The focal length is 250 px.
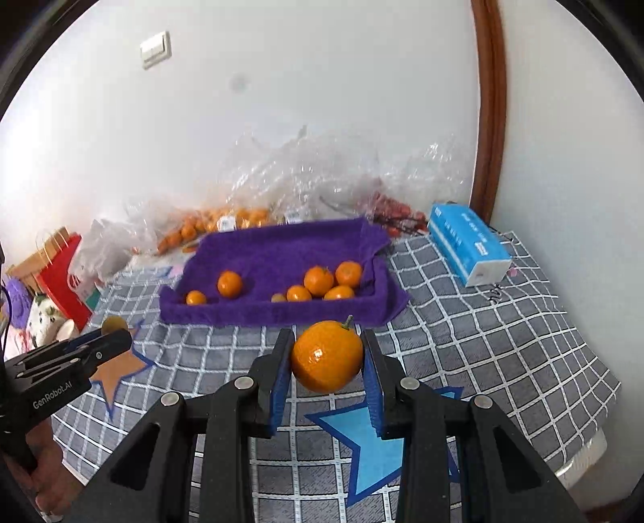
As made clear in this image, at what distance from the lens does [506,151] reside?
439mm

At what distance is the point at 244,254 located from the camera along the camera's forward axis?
0.466 metres

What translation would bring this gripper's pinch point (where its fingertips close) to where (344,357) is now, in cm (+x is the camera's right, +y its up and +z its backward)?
(0.6, 0.4, 3.6)

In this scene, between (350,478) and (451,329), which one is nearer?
(350,478)

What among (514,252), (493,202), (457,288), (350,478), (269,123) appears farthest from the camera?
(493,202)

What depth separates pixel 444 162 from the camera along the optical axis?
0.447 m

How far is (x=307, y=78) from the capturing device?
1.357 ft

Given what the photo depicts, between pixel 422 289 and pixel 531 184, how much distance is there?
14.99 inches

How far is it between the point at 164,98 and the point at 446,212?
2.258ft

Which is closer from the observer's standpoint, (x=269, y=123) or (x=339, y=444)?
(x=339, y=444)

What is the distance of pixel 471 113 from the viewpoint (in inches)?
17.67

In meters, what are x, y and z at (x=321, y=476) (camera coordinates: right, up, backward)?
(-0.005, -0.197, -0.182)

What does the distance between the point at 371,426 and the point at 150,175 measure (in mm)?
744

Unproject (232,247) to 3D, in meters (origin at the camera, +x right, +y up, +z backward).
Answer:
(-0.192, 0.054, -0.473)

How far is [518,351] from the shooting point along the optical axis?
0.245m

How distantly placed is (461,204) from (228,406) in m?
0.725

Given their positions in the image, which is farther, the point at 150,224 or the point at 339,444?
the point at 150,224

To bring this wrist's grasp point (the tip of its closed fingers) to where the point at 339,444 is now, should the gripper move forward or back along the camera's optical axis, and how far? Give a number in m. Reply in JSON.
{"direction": "forward", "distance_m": 0.075}

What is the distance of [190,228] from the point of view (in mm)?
537

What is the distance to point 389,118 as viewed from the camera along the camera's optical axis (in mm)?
476

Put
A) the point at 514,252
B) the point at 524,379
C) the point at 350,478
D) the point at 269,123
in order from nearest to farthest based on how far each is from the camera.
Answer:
the point at 350,478 → the point at 524,379 → the point at 514,252 → the point at 269,123

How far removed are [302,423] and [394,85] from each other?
0.638 m

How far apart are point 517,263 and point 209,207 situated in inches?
26.91

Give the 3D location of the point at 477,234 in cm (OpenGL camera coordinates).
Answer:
(24.2, 6.4, -34.5)

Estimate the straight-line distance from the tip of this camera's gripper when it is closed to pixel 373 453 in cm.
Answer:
16.2

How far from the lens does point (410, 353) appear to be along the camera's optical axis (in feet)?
0.902

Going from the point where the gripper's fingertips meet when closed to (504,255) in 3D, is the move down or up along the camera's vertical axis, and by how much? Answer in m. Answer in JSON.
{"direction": "up", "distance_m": 0.066}
